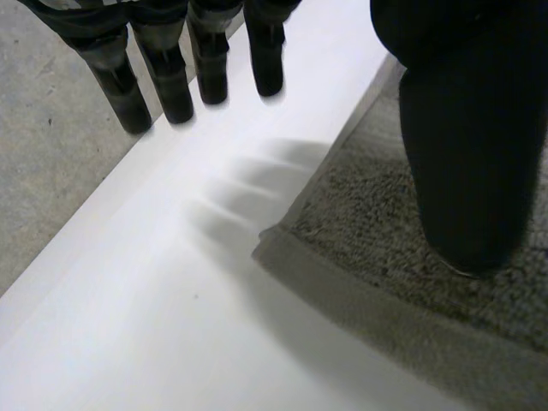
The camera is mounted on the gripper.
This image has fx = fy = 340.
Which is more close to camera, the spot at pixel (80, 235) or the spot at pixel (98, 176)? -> spot at pixel (80, 235)
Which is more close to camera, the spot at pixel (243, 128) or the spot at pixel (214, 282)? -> spot at pixel (214, 282)
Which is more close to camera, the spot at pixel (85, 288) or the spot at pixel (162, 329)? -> spot at pixel (162, 329)
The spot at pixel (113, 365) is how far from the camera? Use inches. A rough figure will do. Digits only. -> 8
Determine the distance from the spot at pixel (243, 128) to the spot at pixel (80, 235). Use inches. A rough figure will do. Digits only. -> 10
